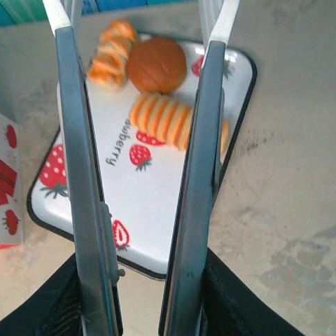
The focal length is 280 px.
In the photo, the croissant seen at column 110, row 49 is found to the left of the gripper.
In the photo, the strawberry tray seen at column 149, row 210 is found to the right of the gripper.
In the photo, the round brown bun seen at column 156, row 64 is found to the right of the gripper.
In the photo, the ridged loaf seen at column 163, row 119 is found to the right of the gripper.
